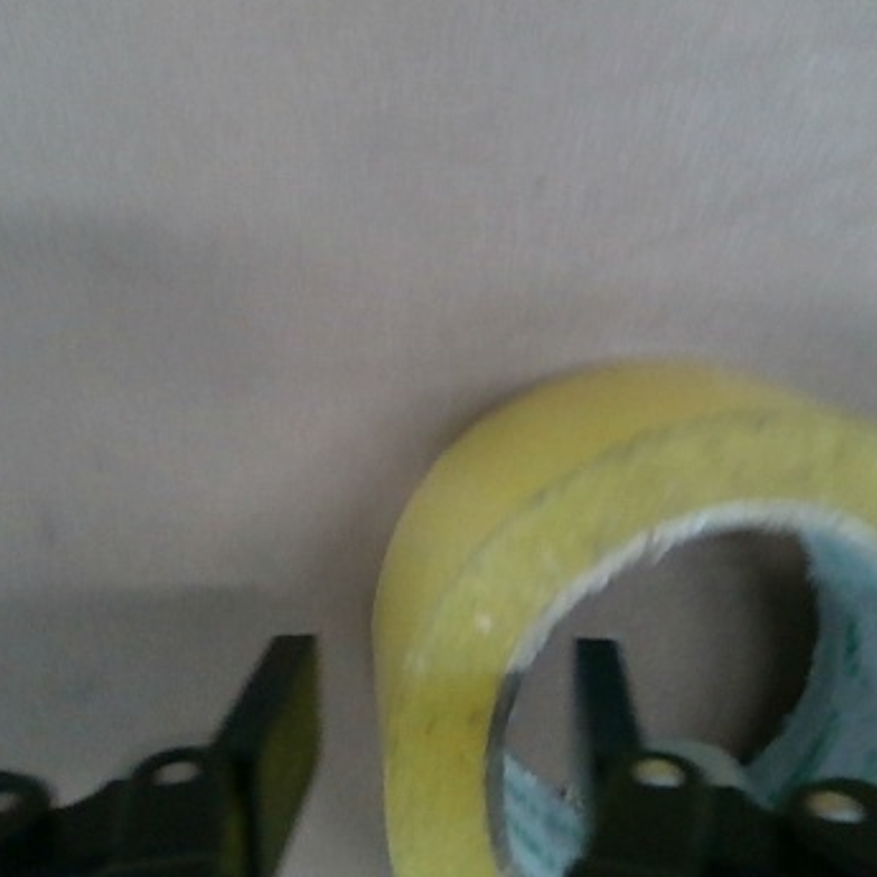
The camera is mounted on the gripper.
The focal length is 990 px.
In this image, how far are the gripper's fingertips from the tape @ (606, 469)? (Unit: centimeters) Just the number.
5.8
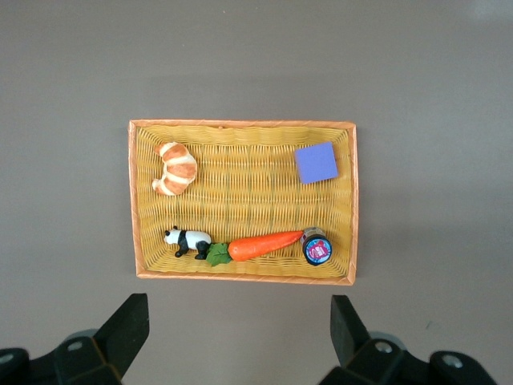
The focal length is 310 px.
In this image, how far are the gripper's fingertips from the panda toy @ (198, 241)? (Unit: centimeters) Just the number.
42.8
